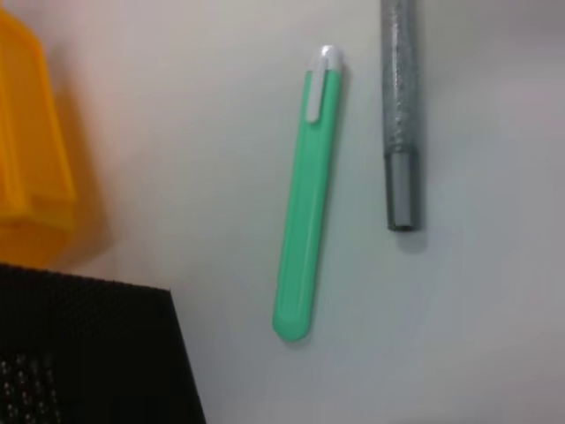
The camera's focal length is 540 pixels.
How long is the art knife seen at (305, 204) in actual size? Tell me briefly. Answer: 13.1 centimetres end to end.
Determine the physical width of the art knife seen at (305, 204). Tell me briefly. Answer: About 1.6 centimetres across.
